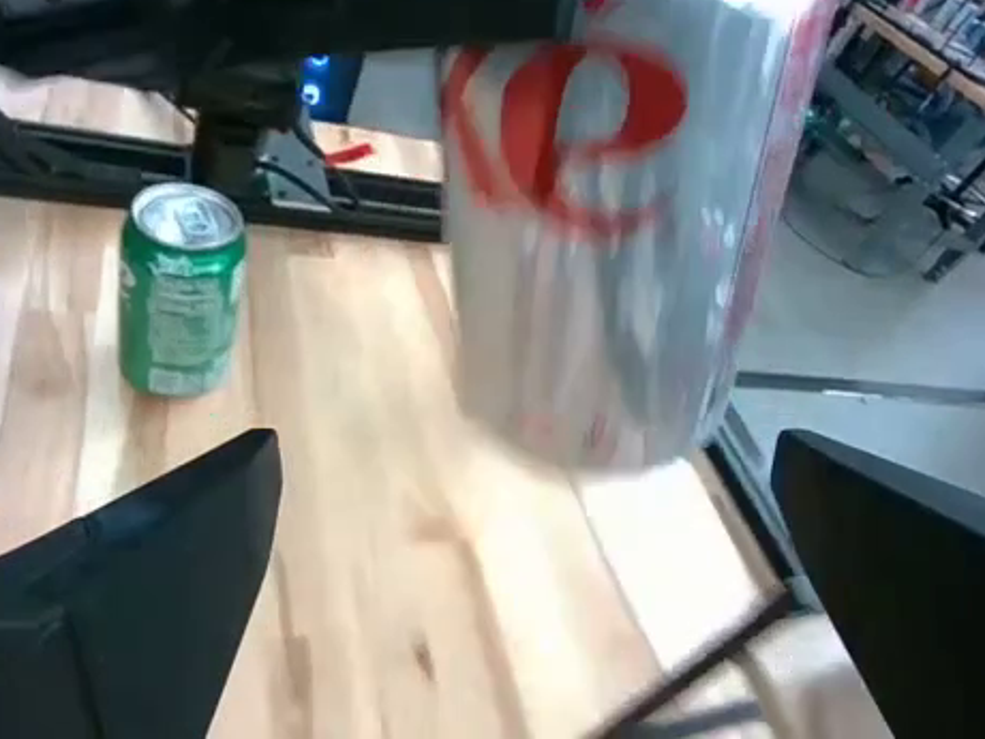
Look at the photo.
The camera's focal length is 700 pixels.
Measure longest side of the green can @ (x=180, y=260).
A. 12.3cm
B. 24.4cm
A

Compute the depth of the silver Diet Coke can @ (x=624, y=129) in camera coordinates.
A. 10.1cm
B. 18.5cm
A

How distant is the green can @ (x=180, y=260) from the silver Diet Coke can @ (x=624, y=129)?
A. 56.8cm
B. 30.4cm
B

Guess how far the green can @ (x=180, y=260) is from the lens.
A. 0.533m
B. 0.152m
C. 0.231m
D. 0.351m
D

